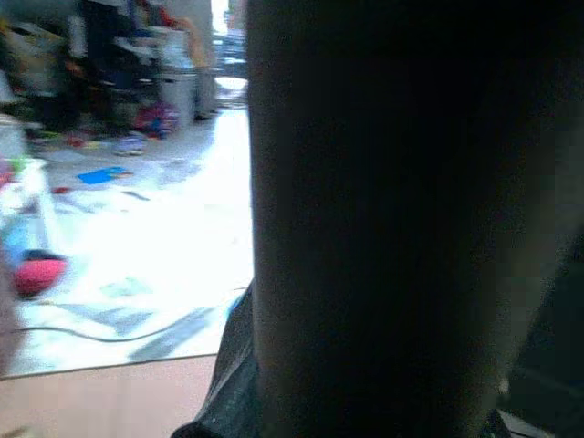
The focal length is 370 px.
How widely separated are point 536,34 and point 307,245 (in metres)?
0.04

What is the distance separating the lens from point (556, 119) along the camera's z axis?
2.17 inches

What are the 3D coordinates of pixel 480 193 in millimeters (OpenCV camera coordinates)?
(29, -3, 56)

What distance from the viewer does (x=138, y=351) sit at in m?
1.11

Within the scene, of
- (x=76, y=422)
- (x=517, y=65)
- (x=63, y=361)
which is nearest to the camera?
(x=517, y=65)

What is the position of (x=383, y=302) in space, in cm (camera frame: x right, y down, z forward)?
(1.6, 1.5, 6.3)

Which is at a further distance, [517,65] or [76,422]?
[76,422]

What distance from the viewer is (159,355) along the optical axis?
1105 mm

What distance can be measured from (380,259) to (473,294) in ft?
0.06

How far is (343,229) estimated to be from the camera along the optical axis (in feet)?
0.20

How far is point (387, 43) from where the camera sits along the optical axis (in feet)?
0.18

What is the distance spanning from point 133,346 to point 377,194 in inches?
48.93

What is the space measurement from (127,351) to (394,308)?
1.22m

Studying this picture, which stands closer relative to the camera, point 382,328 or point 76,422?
point 382,328

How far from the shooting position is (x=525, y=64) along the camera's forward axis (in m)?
0.05

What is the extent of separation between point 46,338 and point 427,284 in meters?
1.36

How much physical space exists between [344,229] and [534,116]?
0.107ft

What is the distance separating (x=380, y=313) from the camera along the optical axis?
63 mm

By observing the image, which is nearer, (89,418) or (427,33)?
(427,33)

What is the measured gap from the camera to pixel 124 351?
1104 mm

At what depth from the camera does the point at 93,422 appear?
35.76 inches

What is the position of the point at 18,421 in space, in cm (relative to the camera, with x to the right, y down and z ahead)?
(-65.1, 49.0, 89.8)

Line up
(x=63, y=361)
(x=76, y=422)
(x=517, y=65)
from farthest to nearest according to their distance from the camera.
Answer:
(x=63, y=361) → (x=76, y=422) → (x=517, y=65)
